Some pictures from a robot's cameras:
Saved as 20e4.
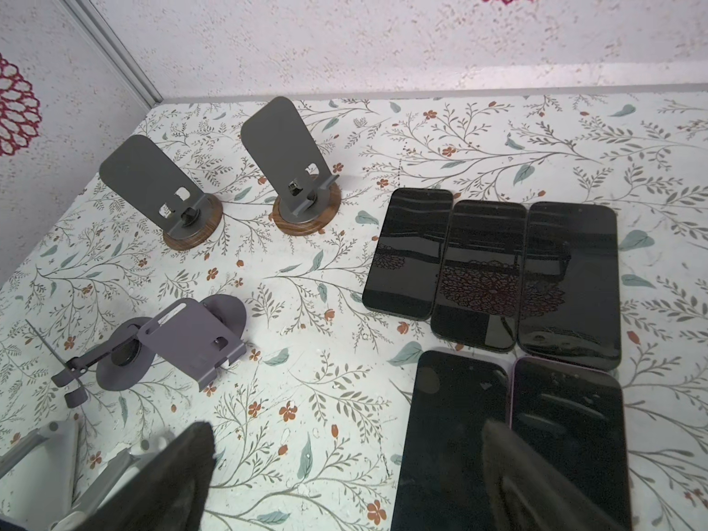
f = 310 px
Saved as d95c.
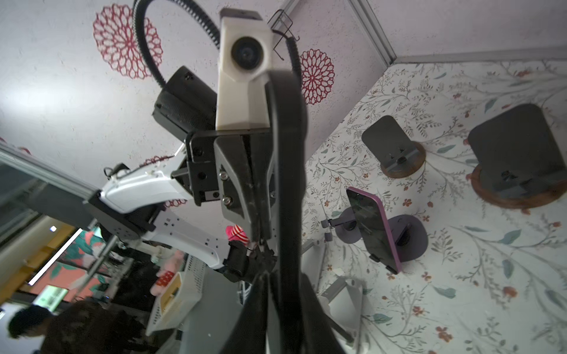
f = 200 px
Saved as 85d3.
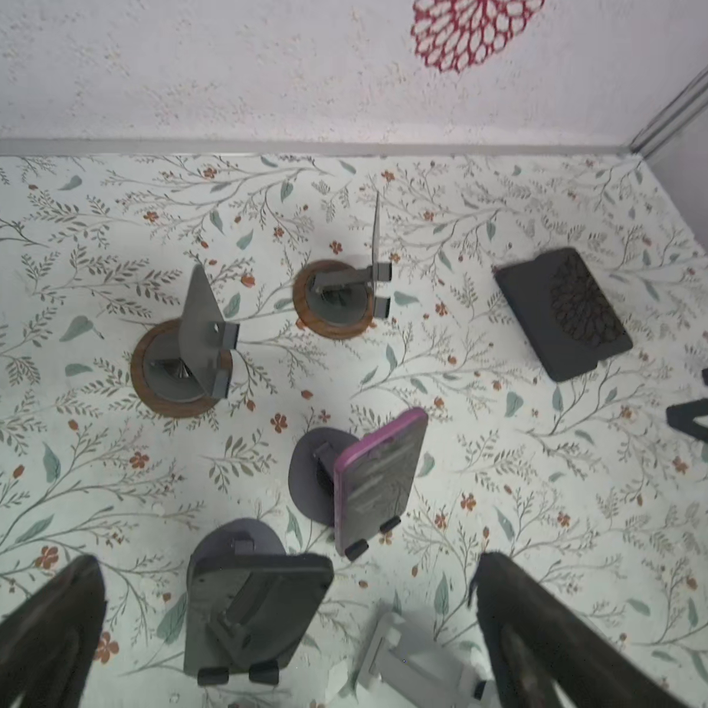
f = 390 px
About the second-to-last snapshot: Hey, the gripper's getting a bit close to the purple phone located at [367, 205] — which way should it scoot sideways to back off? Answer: left
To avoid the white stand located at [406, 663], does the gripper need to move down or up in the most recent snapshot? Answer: up
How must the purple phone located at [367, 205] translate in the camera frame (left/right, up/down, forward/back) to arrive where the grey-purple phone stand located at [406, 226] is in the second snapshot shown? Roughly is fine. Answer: 9 centimetres right / 4 centimetres down / 5 centimetres forward
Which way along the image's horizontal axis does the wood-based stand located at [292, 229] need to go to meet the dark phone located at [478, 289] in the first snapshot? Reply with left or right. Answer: right
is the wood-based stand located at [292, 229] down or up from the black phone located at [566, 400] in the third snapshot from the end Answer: up
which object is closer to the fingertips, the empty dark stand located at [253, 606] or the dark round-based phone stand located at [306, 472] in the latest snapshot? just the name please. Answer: the empty dark stand
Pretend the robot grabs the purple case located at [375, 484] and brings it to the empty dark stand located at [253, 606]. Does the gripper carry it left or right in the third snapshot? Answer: left
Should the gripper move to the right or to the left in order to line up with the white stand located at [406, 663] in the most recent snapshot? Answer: right
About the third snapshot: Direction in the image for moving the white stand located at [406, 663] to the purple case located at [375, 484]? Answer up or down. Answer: up
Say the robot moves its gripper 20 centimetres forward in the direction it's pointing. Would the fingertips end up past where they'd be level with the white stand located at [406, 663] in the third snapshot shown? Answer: yes
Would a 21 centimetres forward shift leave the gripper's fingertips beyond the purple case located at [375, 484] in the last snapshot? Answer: yes
